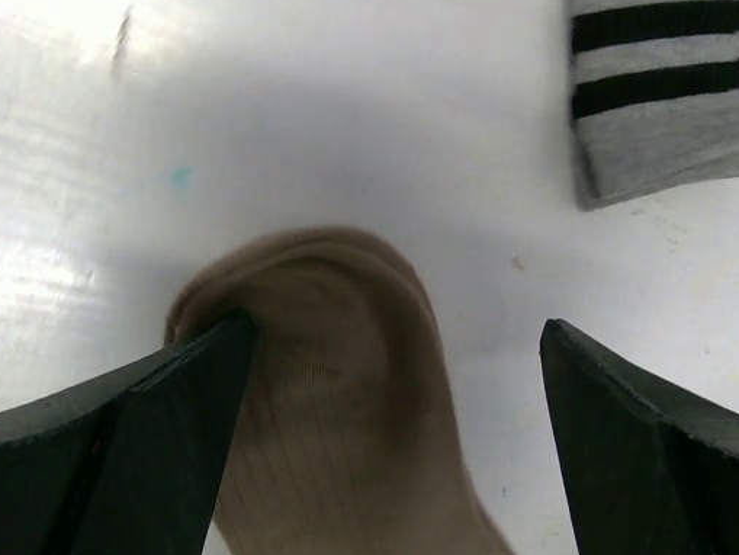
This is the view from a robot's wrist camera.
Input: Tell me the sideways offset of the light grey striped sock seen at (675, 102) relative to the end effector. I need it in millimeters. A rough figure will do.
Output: right: 86 mm
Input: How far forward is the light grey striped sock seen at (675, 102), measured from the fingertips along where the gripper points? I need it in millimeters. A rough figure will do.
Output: ~71 mm
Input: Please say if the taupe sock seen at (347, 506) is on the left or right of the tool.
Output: left
